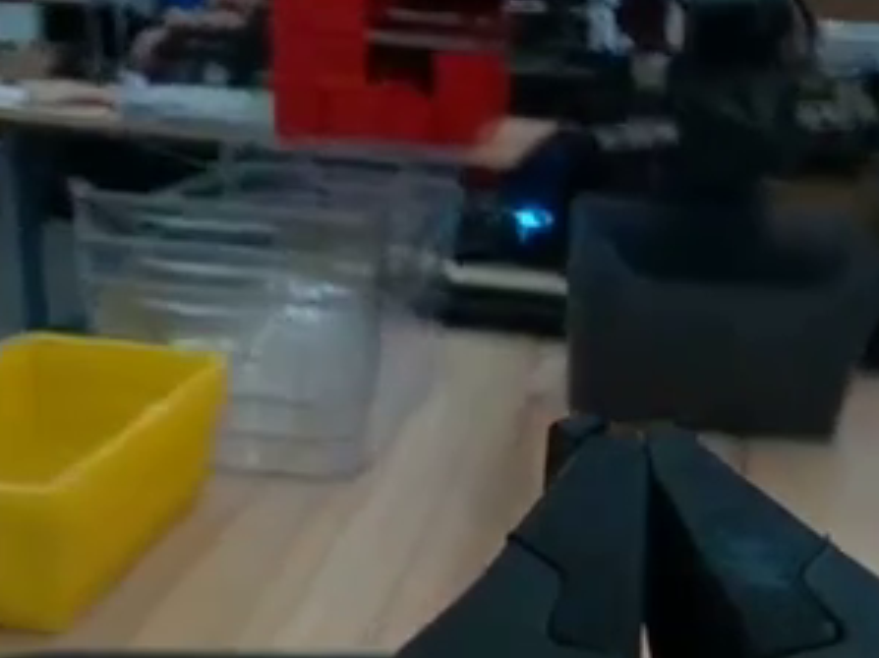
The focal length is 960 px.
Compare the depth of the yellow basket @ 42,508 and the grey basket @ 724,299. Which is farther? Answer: The grey basket
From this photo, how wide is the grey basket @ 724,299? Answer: 18.1 centimeters
